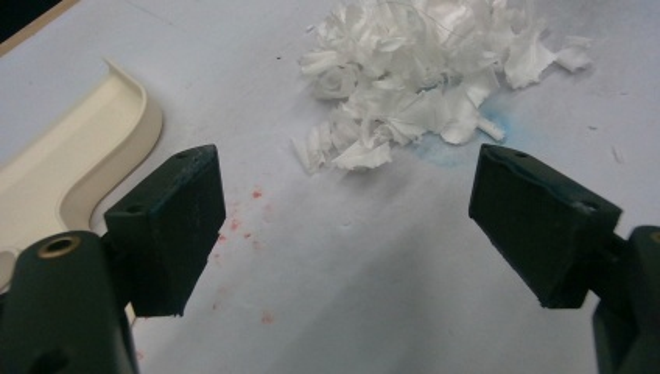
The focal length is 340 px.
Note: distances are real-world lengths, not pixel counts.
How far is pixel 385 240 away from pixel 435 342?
4.1 cm

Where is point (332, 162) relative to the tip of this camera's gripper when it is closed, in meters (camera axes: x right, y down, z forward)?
(-0.004, -0.007, 0.054)

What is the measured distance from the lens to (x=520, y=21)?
174 millimetres

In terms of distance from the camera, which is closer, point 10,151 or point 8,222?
point 8,222

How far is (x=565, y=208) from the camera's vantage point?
67mm

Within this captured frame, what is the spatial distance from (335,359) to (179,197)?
8.1 cm

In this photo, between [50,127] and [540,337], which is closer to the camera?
[540,337]

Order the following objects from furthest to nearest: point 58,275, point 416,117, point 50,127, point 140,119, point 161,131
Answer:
point 50,127 → point 161,131 → point 140,119 → point 416,117 → point 58,275

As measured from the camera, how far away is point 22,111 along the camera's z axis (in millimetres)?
260

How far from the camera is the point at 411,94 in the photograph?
0.164 metres

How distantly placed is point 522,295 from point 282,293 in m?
0.089

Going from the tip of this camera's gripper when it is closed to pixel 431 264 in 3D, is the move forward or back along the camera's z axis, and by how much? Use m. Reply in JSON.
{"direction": "forward", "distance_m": 0.021}

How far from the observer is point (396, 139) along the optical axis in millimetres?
160

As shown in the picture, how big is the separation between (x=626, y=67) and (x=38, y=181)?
324 mm

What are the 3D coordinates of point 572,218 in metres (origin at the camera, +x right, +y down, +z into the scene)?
(0.048, 0.006, 0.066)

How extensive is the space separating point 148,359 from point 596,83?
22.5cm

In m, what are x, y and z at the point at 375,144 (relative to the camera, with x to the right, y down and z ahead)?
(0.022, -0.020, 0.161)

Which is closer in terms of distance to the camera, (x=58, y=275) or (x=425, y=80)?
(x=58, y=275)

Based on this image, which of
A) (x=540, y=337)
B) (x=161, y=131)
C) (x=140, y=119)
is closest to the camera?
(x=540, y=337)

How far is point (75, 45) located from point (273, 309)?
1.011 ft

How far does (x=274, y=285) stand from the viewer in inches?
5.50

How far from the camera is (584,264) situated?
68mm

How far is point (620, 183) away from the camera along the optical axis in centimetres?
12.5

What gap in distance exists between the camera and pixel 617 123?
137 millimetres

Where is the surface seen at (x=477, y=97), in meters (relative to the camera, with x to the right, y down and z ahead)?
(0.068, -0.042, 0.156)

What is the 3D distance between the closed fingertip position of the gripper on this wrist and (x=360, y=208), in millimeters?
43

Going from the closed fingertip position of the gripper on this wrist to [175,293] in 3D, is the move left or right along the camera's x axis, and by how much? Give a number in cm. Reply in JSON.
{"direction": "left", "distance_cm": 4.0}
